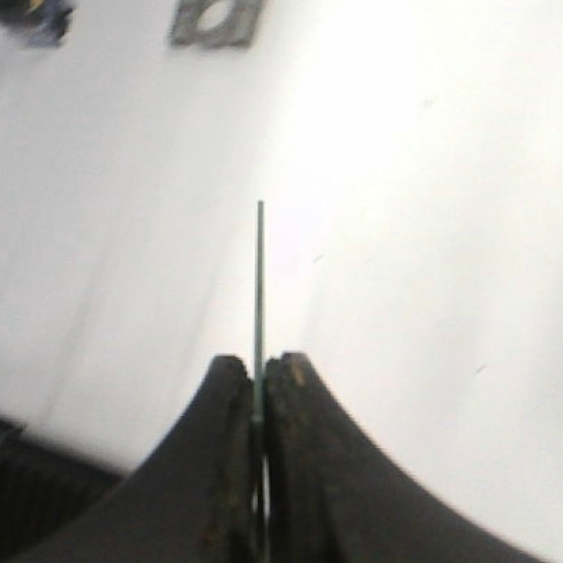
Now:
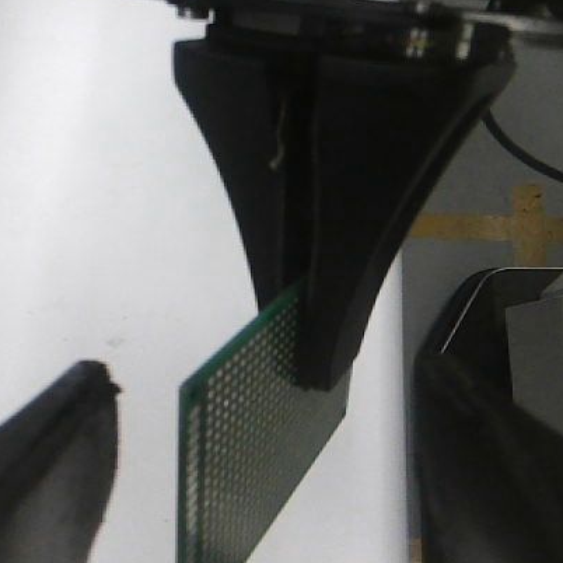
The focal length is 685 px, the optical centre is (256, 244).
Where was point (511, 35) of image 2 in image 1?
moved
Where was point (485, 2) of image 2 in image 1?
out of view
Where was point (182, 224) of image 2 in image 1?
[499, 8]
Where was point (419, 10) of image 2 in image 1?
moved
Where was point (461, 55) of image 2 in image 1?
moved
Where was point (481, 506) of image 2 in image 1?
on the gripper
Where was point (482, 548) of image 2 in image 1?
on the gripper
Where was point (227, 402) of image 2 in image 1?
moved
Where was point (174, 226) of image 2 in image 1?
[491, 9]
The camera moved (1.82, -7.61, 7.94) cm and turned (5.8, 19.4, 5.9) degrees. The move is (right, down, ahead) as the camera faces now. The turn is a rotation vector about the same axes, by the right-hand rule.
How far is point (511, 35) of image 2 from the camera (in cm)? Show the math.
Match in image 1: it moved, so can't triangulate
Depth by eye ≈ 9.9 cm
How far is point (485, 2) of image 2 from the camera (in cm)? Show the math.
Match in image 1: out of view, so can't triangulate
Depth by eye ≈ 11.0 cm
